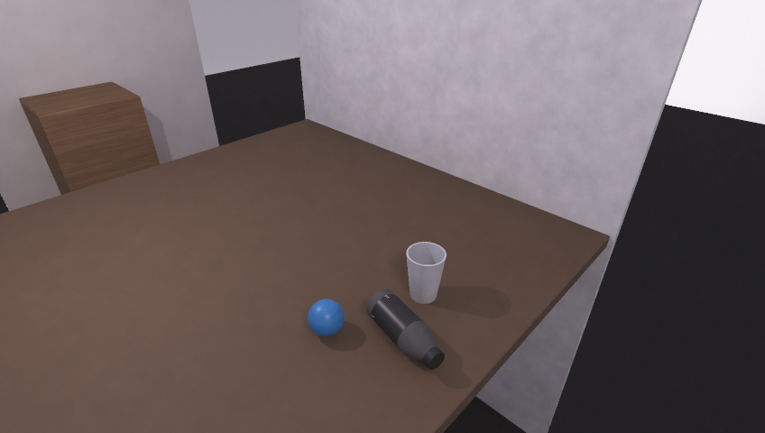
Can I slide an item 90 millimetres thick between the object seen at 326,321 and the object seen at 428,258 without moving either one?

yes

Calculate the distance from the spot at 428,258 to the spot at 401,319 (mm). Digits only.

147

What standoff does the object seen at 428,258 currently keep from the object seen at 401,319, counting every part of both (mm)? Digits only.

37

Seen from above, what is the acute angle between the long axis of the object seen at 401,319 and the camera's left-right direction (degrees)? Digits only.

56

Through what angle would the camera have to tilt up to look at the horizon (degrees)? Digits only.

32

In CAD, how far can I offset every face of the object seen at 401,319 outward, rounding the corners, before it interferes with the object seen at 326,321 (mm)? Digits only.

37

